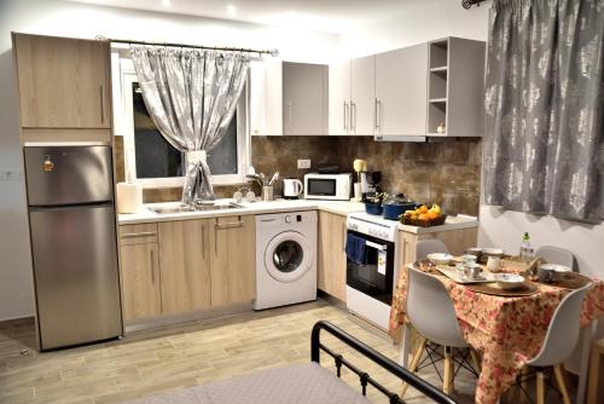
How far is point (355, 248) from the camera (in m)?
3.873
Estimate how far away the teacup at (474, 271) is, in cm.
264.5
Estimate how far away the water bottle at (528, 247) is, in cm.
300.4
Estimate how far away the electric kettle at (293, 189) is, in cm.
478.1
